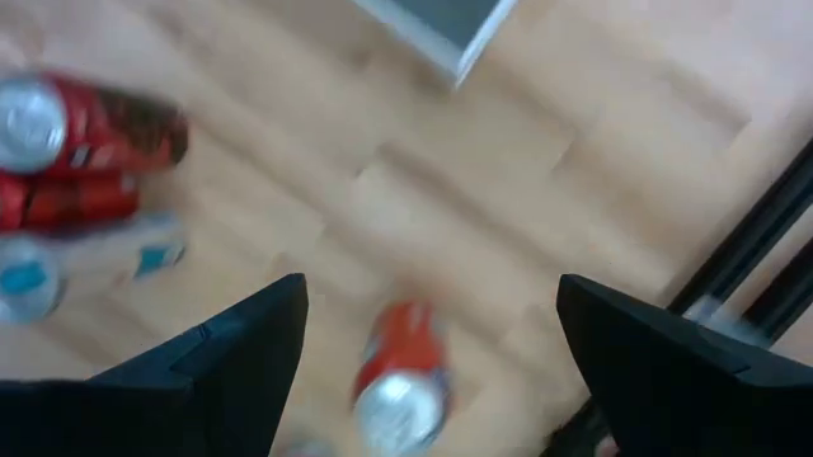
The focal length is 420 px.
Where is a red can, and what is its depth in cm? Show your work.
Location: (83, 128)
Edges: (94, 85), (94, 174)
Apparent span = 174 - 85 = 89 px
True span: about 5.6 cm
Depth = focal length * true span / apparent span = 420 * 5.6 / 89 = 26.4 cm
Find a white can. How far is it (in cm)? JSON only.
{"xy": [71, 265], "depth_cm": 24.8}
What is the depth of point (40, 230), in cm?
25.9
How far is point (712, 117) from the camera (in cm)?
32.3
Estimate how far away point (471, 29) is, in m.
0.289
